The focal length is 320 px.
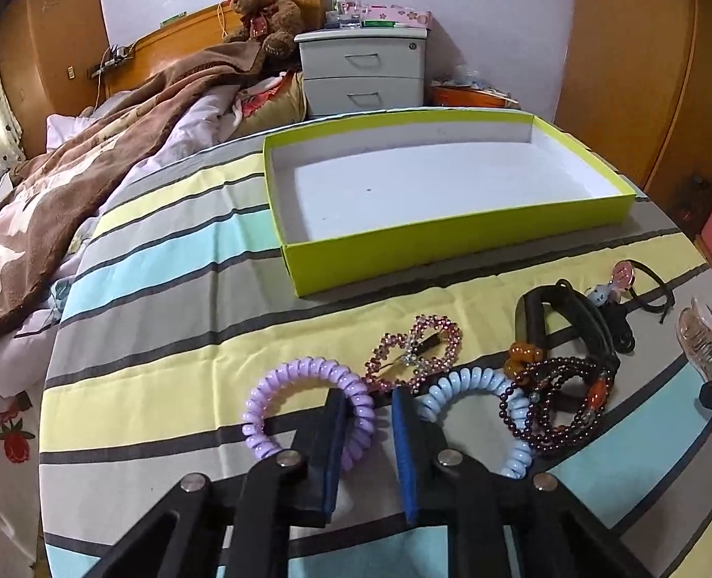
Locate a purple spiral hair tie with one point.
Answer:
[290, 399]

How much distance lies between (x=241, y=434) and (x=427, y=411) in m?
0.077

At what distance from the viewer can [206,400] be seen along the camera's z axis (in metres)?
0.125

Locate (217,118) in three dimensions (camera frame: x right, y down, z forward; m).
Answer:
(-0.335, -0.419, 0.629)

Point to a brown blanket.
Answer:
(90, 179)

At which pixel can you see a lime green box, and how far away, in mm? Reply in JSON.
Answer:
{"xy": [423, 235], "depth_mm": 149}

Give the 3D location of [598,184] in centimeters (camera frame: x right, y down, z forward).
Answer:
(21.9, -10.2, 21.4)

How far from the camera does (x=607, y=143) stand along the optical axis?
0.670 m

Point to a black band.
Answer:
(572, 317)

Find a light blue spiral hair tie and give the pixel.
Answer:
[472, 384]

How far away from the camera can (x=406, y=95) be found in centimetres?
85.5

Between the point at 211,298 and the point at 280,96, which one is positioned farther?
the point at 280,96

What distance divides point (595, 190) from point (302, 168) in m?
0.264

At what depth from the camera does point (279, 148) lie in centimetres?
23.5

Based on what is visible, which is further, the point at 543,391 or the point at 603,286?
the point at 603,286

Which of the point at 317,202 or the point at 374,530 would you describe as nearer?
the point at 374,530

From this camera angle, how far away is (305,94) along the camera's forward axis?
89.9 centimetres

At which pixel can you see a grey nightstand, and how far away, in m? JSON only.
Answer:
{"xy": [362, 71], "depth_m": 0.815}

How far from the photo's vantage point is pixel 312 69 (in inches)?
32.63

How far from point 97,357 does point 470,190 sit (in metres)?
0.277

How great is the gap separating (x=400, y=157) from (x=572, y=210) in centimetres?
14.4

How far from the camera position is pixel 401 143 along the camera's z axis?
26.1cm

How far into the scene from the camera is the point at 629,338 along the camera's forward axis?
121 mm
